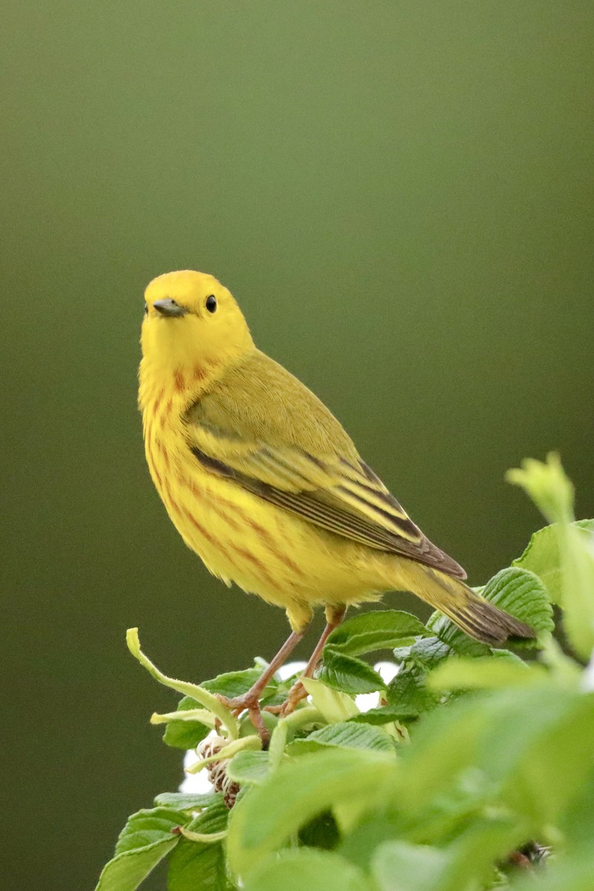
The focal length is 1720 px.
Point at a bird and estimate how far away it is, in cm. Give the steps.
Position in the image: (277, 480)
Opposite edges: (145, 291), (491, 644)
Size in the image = √((491 - 145)² + (644 - 291)²) = 494 px
Actual size ≈ 9.8 cm
Distance from the camera = focal length · actual size / size in the image = 1720 · 9.8 / 494 = 34.1 cm
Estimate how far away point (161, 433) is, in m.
0.359
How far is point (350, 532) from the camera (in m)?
0.327
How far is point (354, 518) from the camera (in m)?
0.329
